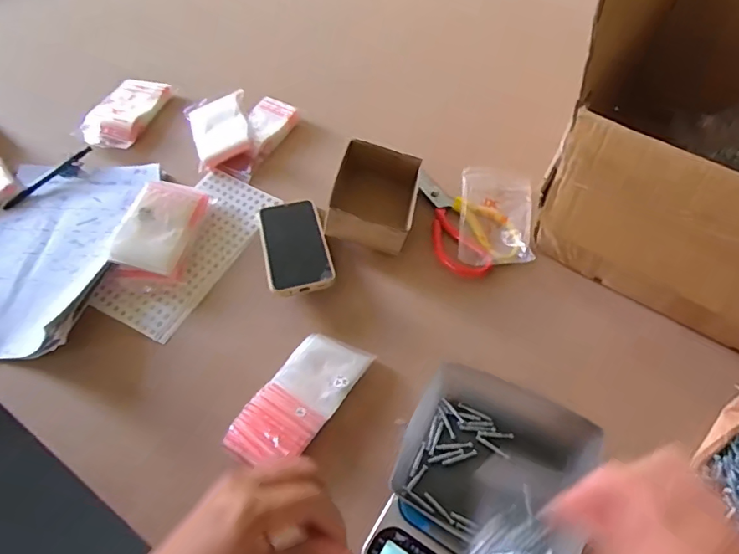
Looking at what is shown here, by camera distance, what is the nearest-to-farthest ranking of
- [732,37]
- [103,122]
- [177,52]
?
[732,37], [103,122], [177,52]

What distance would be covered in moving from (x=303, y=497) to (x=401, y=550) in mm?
189

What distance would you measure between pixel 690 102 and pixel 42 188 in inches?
35.36

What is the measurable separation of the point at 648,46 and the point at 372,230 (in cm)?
44.2

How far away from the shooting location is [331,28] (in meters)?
1.07

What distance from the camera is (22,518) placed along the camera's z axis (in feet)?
3.68

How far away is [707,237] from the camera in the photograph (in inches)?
18.17

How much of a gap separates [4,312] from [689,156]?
2.430 ft

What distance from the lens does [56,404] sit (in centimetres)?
57.9

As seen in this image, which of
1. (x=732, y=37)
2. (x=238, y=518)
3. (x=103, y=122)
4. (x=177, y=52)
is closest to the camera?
(x=238, y=518)

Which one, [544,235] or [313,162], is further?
[313,162]

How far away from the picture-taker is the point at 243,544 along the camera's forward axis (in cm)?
28.9

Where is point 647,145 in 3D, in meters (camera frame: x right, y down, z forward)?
(0.249, -0.118, 0.449)

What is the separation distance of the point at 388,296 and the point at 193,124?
0.41 metres

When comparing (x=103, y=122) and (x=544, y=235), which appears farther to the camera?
(x=103, y=122)

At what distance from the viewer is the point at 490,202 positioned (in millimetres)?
675

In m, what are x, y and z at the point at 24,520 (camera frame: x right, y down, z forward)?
(-0.750, 0.531, 1.123)

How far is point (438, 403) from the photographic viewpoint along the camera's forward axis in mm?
493

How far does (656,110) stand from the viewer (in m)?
0.70

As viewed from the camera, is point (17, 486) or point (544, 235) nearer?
point (544, 235)

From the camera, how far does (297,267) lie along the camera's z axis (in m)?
0.60

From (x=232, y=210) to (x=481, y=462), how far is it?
458mm

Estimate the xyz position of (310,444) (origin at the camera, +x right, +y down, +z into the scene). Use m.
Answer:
(-0.058, 0.168, 0.509)
